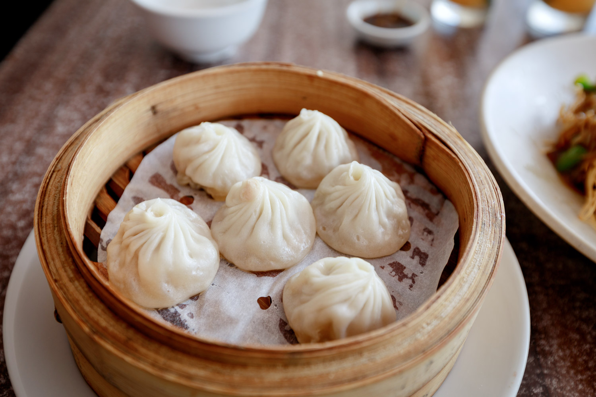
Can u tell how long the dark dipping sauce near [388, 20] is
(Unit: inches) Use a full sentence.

A ruler laid along the dark dipping sauce near [388, 20] would read about 1.9 inches.

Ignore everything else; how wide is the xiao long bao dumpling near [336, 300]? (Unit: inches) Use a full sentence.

The real width of the xiao long bao dumpling near [336, 300] is roughly 2.0 inches.

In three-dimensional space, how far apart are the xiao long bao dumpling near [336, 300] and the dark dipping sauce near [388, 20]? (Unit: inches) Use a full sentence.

The straight-line distance between the xiao long bao dumpling near [336, 300] and the dark dipping sauce near [388, 20] is 15.7 inches.

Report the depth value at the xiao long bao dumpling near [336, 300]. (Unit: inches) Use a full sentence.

The estimated depth of the xiao long bao dumpling near [336, 300] from the camera is 12.1 inches.

